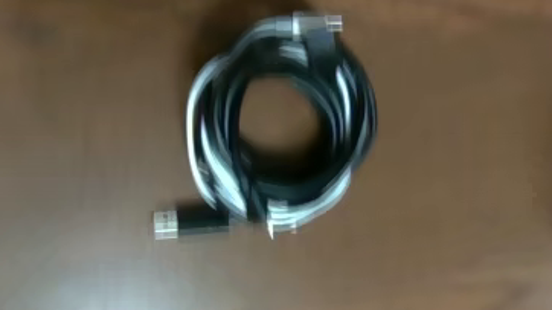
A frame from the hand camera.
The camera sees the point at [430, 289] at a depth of 0.32m.
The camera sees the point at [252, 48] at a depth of 0.24m.
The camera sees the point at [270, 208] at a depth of 0.26m.
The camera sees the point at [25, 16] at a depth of 0.24m.
